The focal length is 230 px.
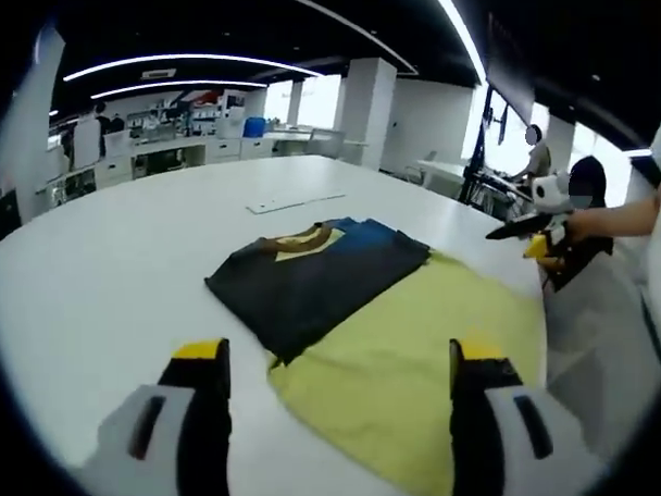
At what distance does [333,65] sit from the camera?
4183mm

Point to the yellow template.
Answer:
[414, 349]

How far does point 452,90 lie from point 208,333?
17.808 ft

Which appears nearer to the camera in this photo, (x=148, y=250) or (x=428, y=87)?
(x=148, y=250)

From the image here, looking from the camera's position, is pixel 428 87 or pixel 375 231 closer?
pixel 375 231

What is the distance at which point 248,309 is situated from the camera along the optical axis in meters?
0.231

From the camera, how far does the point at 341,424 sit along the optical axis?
0.139m

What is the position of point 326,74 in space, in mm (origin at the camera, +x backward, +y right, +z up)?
(-4760, -137, 4504)

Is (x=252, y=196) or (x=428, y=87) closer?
(x=252, y=196)

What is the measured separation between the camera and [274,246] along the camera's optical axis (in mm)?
343

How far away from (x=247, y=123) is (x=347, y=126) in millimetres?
2450

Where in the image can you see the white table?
(110, 239)

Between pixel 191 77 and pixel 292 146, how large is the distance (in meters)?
4.714

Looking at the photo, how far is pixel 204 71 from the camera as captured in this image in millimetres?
4021

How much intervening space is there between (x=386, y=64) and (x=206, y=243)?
4885 millimetres

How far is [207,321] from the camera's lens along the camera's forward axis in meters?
0.210

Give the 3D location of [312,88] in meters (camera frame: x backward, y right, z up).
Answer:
(-5.119, -0.514, 4.273)

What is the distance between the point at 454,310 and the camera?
26.9cm

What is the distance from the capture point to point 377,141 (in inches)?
166.71
